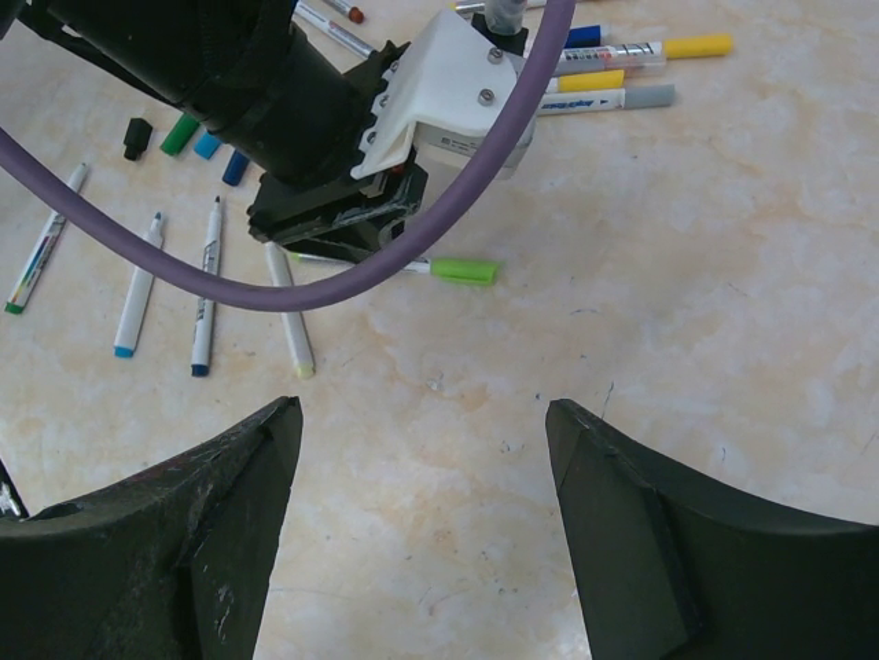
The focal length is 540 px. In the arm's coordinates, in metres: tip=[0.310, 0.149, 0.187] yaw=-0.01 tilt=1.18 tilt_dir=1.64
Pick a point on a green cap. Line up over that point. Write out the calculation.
Green cap: at (459, 271)
Going straight down, the gripper lands at: (484, 457)
Offset right in the picture ≈ -0.012 m
Offset up in the picture ≈ 0.112 m
Picture right, in the arm's axes = (cos(yaw), sin(yaw)) = (cos(-0.01), sin(-0.01)) = (1.000, -0.010)
Picture up, in the arm's axes = (-sin(yaw), cos(yaw)) = (0.010, 1.000)
Move = offset right * picture right + offset up * picture up = -0.012 * (1.000, -0.010) + 0.112 * (0.010, 1.000) = (-0.011, 0.112) m
Target = tip + move = (0.310, 0.149) + (-0.011, 0.112) = (0.299, 0.261) m
Distance to move = sqrt((-0.011)^2 + 0.112^2) = 0.113 m
Lined up already (within 0.02 m)? 0.113 >= 0.02, so no
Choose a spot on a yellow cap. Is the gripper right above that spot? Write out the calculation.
Yellow cap: at (709, 44)
Going straight down, the gripper lands at: (484, 457)
Offset right in the picture ≈ 0.152 m
Offset up in the picture ≈ 0.256 m
Picture right, in the arm's axes = (cos(yaw), sin(yaw)) = (cos(-0.01), sin(-0.01)) = (1.000, -0.010)
Picture up, in the arm's axes = (-sin(yaw), cos(yaw)) = (0.010, 1.000)
Move = offset right * picture right + offset up * picture up = 0.152 * (1.000, -0.010) + 0.256 * (0.010, 1.000) = (0.155, 0.254) m
Target = tip + move = (0.310, 0.149) + (0.155, 0.254) = (0.465, 0.403) m
Distance to move = sqrt(0.155^2 + 0.254^2) = 0.298 m
Lined up (within 0.02 m)? 0.298 >= 0.02, so no
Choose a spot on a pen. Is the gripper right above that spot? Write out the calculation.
Pen: at (47, 241)
Going straight down, the gripper lands at: (484, 457)
Offset right in the picture ≈ -0.339 m
Offset up in the picture ≈ 0.167 m
Picture right, in the arm's axes = (cos(yaw), sin(yaw)) = (cos(-0.01), sin(-0.01)) = (1.000, -0.010)
Picture up, in the arm's axes = (-sin(yaw), cos(yaw)) = (0.010, 1.000)
Move = offset right * picture right + offset up * picture up = -0.339 * (1.000, -0.010) + 0.167 * (0.010, 1.000) = (-0.337, 0.170) m
Target = tip + move = (0.310, 0.149) + (-0.337, 0.170) = (-0.027, 0.319) m
Distance to move = sqrt((-0.337)^2 + 0.170^2) = 0.377 m
Lined up (within 0.02 m)? 0.377 >= 0.02, so no
